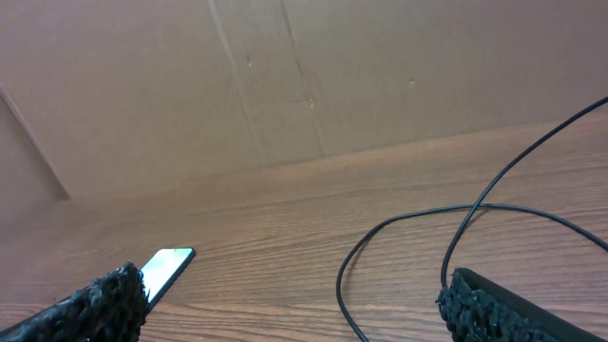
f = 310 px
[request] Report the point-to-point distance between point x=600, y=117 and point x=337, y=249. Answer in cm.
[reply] 46.2 cm
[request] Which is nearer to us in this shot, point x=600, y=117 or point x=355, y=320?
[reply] Point x=355, y=320
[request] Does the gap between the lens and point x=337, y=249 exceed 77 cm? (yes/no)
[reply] No
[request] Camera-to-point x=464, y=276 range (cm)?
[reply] 8.9 cm
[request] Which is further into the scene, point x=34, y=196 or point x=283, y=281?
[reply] Point x=34, y=196
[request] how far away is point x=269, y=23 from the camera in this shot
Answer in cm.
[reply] 56.7 cm
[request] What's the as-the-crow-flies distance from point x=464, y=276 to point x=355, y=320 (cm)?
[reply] 22.9 cm
